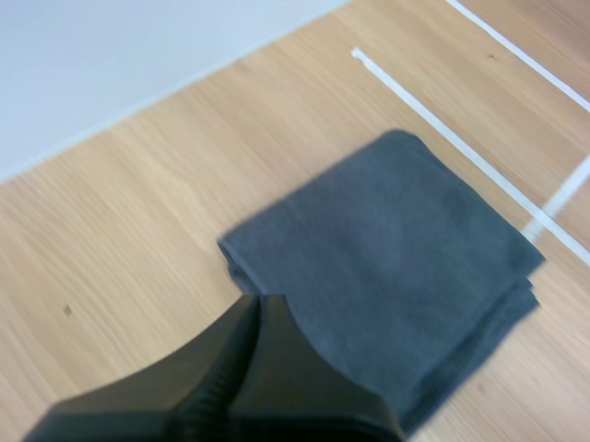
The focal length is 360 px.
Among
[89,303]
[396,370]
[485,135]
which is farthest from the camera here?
[485,135]

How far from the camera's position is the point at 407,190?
0.920 feet

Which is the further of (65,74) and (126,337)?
(65,74)

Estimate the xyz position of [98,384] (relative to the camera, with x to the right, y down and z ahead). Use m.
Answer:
(-0.130, 0.106, 0.226)

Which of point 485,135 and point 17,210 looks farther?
point 485,135

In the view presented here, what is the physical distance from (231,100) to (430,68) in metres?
0.215

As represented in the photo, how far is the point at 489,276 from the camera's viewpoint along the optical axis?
10.27 inches

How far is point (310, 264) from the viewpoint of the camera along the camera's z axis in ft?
0.786

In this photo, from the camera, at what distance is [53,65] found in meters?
0.306

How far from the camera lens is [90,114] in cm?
28.9

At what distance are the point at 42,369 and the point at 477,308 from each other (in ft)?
0.950

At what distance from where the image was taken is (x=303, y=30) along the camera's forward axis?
0.374 metres

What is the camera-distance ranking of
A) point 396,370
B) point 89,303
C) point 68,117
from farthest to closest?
1. point 68,117
2. point 89,303
3. point 396,370

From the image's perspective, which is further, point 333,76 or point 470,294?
point 333,76

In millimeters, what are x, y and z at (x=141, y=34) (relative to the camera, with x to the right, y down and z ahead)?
(-149, -172, 331)

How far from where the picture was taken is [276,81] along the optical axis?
1.122ft

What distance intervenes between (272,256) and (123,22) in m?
0.275

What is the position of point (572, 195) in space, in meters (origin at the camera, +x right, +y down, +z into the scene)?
(0.259, -0.022, 0.338)

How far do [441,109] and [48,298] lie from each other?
0.372 meters

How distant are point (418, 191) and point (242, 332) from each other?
0.226 meters

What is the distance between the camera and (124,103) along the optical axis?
30.1 centimetres

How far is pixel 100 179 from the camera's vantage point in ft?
0.917

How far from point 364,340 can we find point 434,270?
7.5 centimetres
